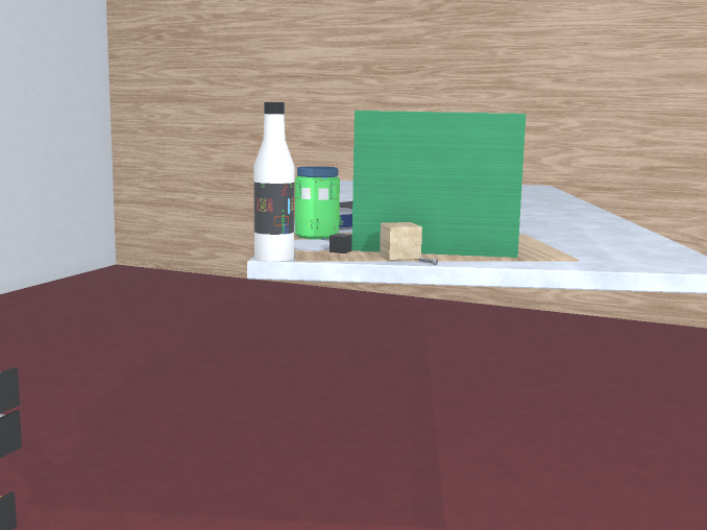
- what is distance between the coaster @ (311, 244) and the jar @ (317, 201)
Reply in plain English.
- The coaster @ (311, 244) and the jar @ (317, 201) sit about 0.10 metres from each other.
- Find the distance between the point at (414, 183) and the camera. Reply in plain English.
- In camera coordinates, the point at (414, 183) has a depth of 1.15 metres.
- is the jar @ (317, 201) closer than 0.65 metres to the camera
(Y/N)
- N.
